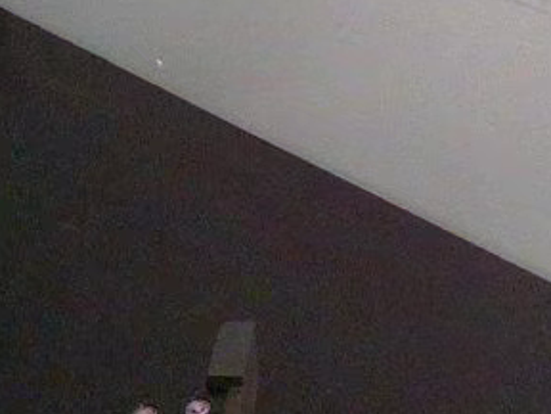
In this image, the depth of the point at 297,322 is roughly 35.0 cm.
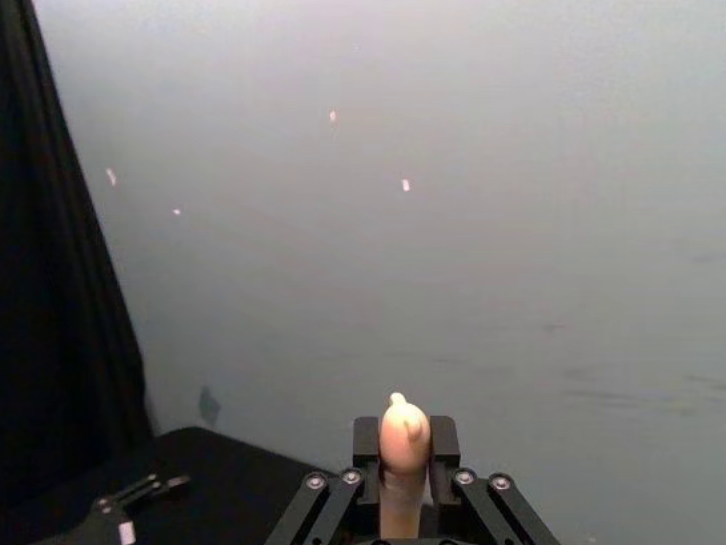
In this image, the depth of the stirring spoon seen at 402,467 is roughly 14.7 cm.
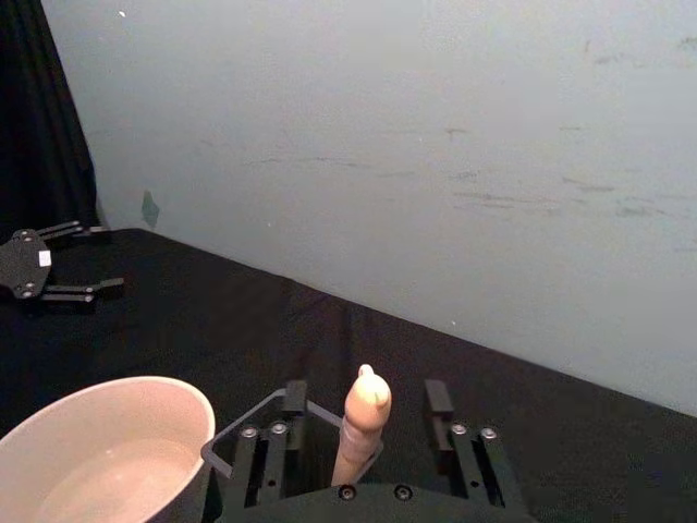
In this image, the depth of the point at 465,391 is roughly 38.8 cm.
